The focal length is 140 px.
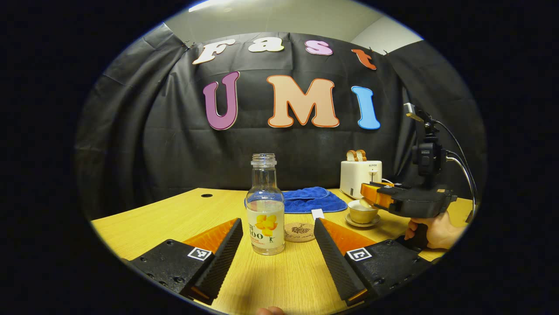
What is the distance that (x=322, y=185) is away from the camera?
0.675 m

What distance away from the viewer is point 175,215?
31.6cm

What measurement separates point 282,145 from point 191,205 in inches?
19.34

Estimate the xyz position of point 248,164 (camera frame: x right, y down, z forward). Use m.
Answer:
(-0.148, 0.026, 0.661)

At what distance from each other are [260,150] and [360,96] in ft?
2.203

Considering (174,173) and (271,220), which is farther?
(174,173)

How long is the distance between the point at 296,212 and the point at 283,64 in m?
0.796

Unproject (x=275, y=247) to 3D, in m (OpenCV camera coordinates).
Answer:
(-0.006, 0.169, 0.195)

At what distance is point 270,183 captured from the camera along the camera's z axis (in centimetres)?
19.9

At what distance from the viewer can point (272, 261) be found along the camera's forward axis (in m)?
0.177

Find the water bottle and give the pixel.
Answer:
[265,205]

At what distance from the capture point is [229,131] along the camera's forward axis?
24.75 inches

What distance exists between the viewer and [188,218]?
31.6 centimetres

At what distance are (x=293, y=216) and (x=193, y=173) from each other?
593 millimetres

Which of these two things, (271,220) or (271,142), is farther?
(271,142)

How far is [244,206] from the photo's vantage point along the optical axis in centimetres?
46.1

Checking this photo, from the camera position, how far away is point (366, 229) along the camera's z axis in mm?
248

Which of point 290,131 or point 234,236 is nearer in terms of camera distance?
point 234,236
